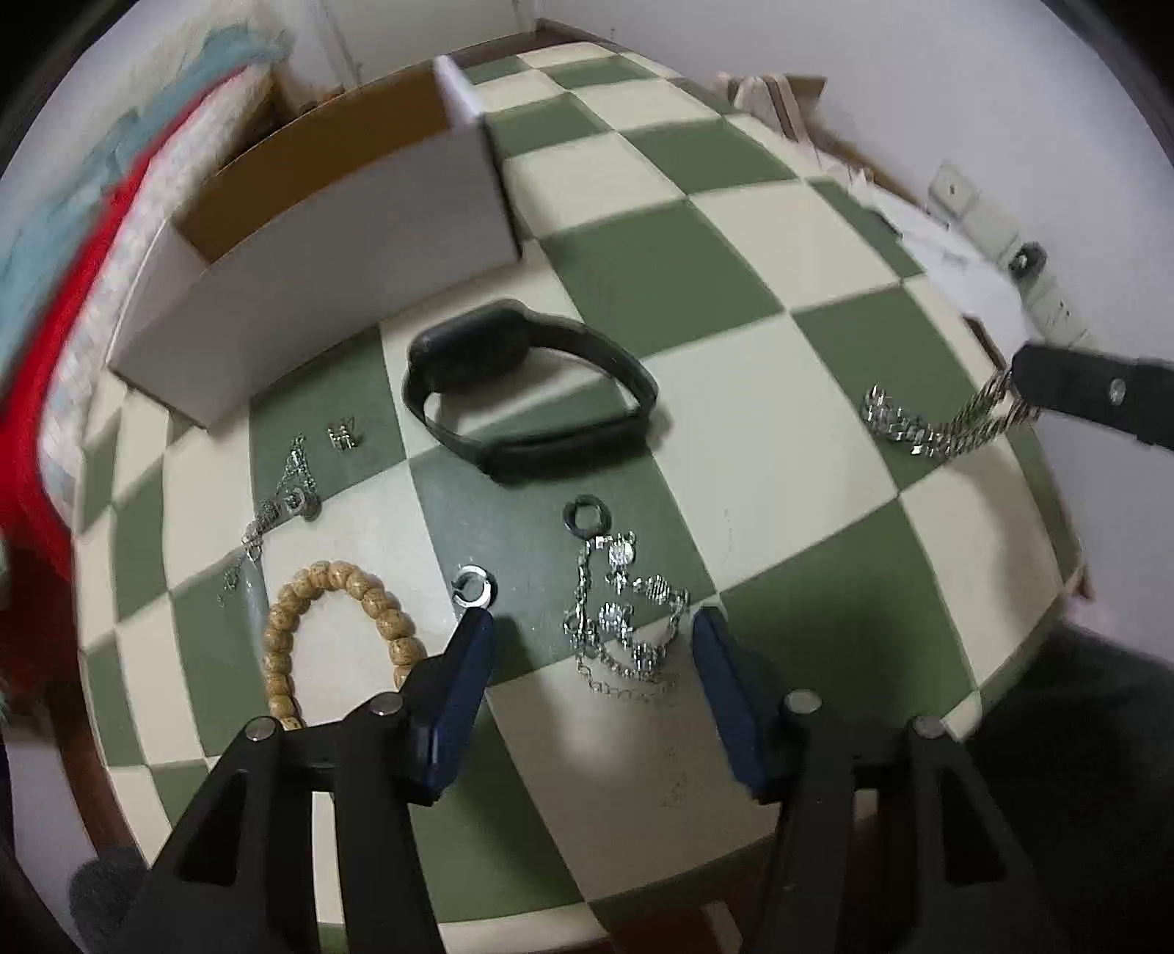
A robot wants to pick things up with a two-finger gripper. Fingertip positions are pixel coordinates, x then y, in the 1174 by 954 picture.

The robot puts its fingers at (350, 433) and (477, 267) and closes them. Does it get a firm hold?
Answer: No

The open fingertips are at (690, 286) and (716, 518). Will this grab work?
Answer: No

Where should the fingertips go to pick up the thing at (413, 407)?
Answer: [[469, 515], [609, 317]]

